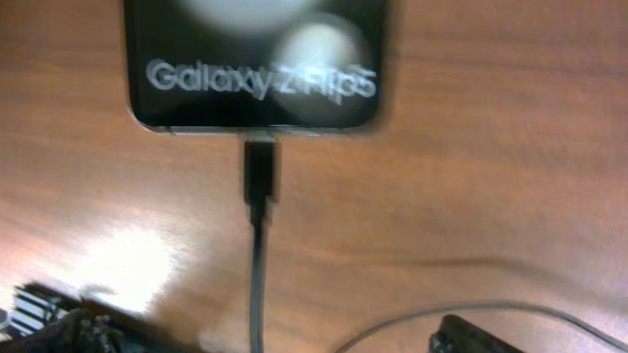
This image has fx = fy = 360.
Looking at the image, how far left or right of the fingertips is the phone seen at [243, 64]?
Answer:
left 0.7 centimetres
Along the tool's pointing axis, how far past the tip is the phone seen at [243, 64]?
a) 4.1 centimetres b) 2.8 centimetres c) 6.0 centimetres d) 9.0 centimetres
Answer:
b
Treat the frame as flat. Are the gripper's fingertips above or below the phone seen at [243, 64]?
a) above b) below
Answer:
b
